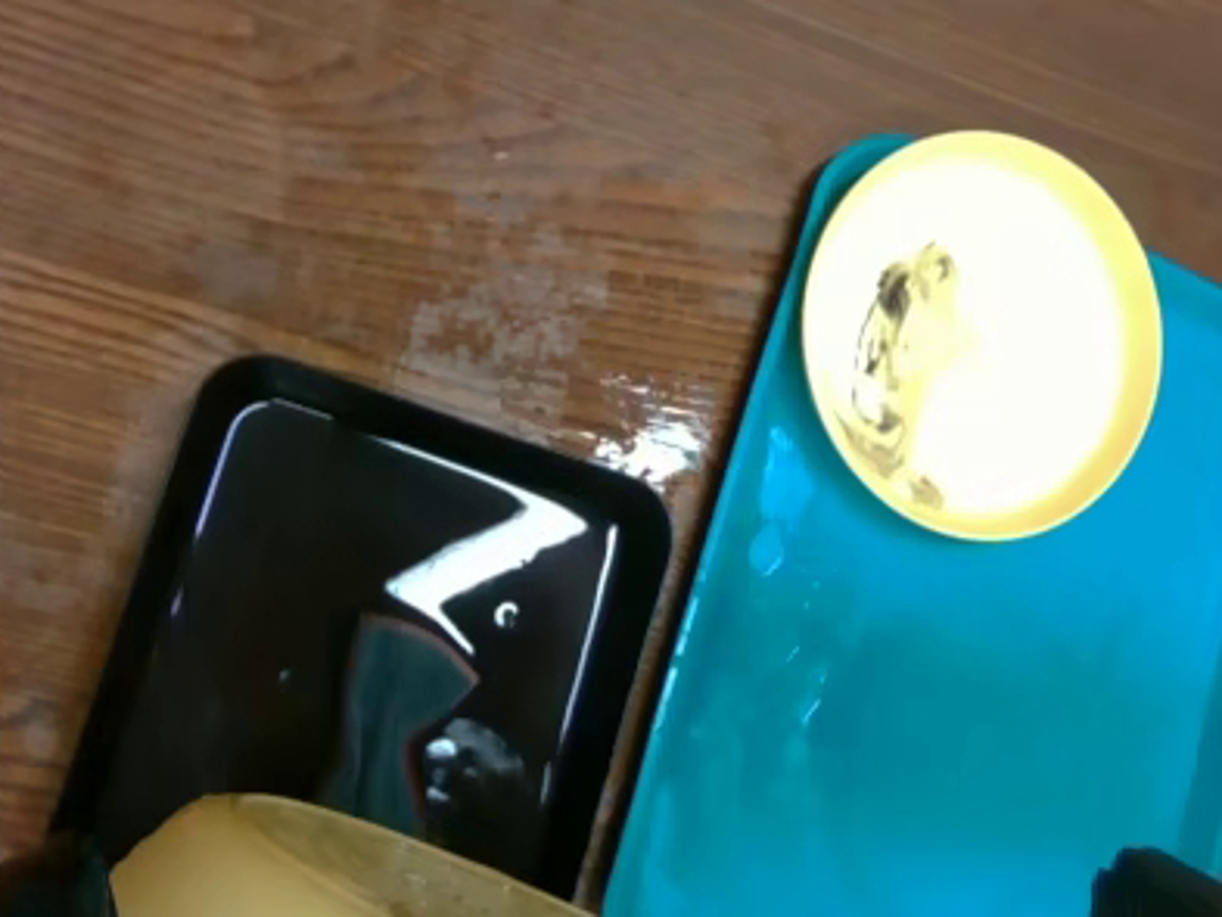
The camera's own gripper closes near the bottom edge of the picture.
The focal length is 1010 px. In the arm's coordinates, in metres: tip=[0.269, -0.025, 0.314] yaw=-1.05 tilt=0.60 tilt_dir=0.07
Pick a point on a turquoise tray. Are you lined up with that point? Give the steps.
Turquoise tray: at (974, 688)
Going straight down, the gripper lands at: (370, 679)
Offset right in the image ≈ 0.279 m
Offset up in the image ≈ -0.008 m
Image right, in the arm's axes = (cos(yaw), sin(yaw)) = (cos(-1.05), sin(-1.05)) = (0.498, -0.867)
Image up, in the arm's axes = (-sin(yaw), cos(yaw)) = (0.867, 0.498)
Move = offset right × image right + offset up × image up = 0.279 × (0.498, -0.867) + (-0.008) × (0.867, 0.498) = (0.132, -0.246) m
Goal = tip + move = (0.269, -0.025) + (0.132, -0.246) = (0.401, -0.271) m
Distance to move = √(0.132² + (-0.246)²) = 0.279 m
Lined up (within 0.02 m)? 0.279 ≥ 0.02, so no
